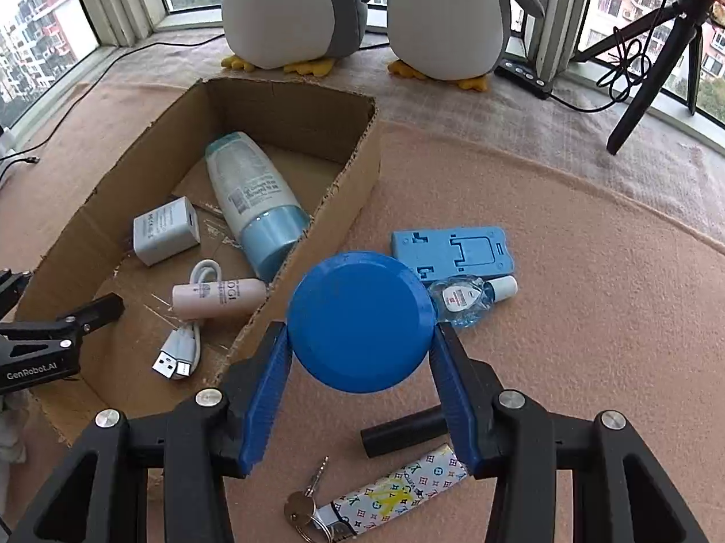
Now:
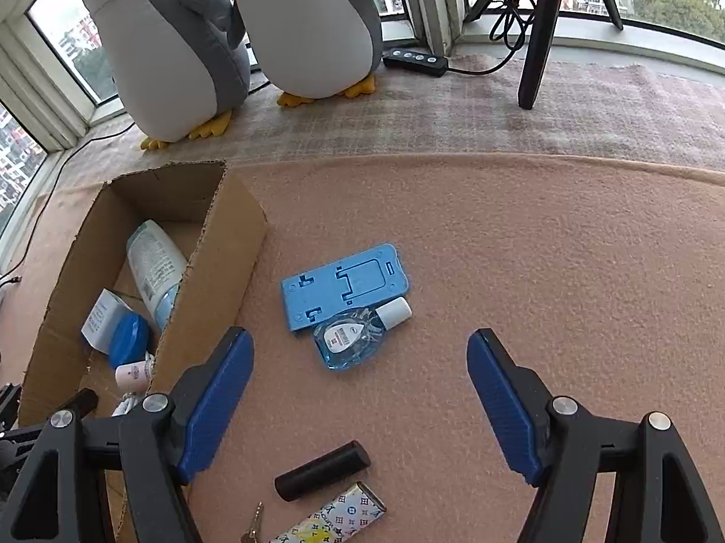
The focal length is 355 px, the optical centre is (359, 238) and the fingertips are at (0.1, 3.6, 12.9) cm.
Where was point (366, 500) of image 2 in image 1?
[455, 461]
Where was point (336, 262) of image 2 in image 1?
[449, 230]
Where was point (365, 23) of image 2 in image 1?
[503, 28]
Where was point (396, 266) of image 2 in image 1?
[504, 248]
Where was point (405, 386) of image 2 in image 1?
[500, 358]
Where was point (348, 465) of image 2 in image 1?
[444, 423]
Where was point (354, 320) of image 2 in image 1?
[472, 285]
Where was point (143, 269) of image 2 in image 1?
[234, 178]
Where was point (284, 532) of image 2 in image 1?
[354, 492]
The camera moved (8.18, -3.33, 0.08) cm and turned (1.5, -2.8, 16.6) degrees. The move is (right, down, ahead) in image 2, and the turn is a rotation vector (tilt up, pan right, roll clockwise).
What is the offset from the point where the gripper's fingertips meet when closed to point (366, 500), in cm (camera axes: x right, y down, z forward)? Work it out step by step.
Match in image 1: (455, 461)
Lens distortion: too large to triangulate
Depth by eye ≈ 14.0 cm
Right of the camera ≈ 0.4 cm
Down from the camera ≈ 13.0 cm
Offset = (right, down, depth) − fingertips = (0.4, 13.0, 14.0) − (0.1, 3.6, 12.9) = (0.3, 9.4, 1.1) cm
Is that point where the fingertips would close? no
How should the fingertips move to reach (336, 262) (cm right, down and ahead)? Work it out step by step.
Match in image 1: (449, 230)
Lens distortion: small
Corrected for the turn = (449, 230) rotated by (-1.5, 2.8, -16.6) degrees = (463, 211)
Shift in x = 463 − 336 = 127 px
Pixels from centre = 463 − 359 = 104 px
Depth = (focal length × move right − pixels from centre × move ahead) / shift = (355 × 8.18 − 104 × 0.08) / 127 = (2903.9 − 8.32) / 127 = 2895.58 / 127 = 22.8 cm
Right of the camera = (x − centre x) × depth / focal length = (336 − 359) × 22.8 / 355 = -1.5 cm
Down from the camera = (y − centre y) × depth / focal length = (262 − 238) × 22.8 / 355 = 1.5 cm
Offset = (right, down, depth) − fingertips = (-1.5, 1.5, 22.8) − (0.1, 3.6, 12.9) = (-1.6, -2.1, 9.9) cm
Is that point where the fingertips would close? no
